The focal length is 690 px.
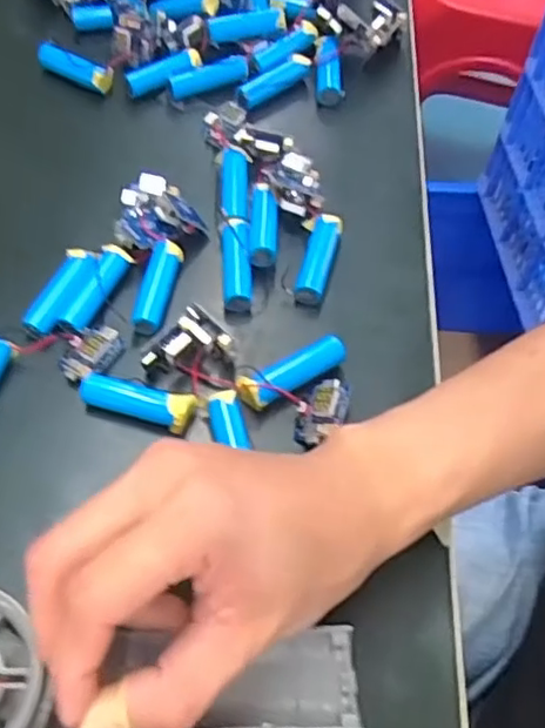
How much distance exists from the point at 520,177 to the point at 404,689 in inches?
28.49

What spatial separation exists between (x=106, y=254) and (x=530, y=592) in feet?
1.06

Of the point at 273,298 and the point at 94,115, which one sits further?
the point at 94,115

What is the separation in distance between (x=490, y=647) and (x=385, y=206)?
27.4cm

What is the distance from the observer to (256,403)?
1.026 ft

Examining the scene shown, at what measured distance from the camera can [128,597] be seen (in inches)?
7.40

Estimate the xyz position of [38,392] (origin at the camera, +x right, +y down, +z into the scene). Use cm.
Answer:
(-11.3, 1.4, 32.3)

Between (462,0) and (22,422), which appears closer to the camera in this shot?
(22,422)

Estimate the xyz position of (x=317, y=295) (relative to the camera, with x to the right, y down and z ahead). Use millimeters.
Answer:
(22, -34, 347)

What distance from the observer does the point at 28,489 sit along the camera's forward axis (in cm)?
30.5

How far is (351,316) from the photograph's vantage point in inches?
13.80

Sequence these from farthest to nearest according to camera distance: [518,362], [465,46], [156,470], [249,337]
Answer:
[465,46], [249,337], [518,362], [156,470]

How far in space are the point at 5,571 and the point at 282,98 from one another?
1.023ft

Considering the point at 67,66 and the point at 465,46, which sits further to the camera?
the point at 465,46

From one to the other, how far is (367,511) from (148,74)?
0.31m

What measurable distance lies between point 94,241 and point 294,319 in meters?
0.13

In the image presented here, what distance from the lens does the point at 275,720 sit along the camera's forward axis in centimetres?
23.0

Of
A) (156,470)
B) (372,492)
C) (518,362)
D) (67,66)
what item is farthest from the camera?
(67,66)

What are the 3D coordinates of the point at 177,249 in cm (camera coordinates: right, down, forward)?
(-4.9, -5.9, 35.3)

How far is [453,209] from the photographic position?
997mm

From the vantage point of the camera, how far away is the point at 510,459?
0.28 m

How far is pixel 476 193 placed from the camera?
96.6 centimetres

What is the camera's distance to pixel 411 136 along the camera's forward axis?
0.43 meters
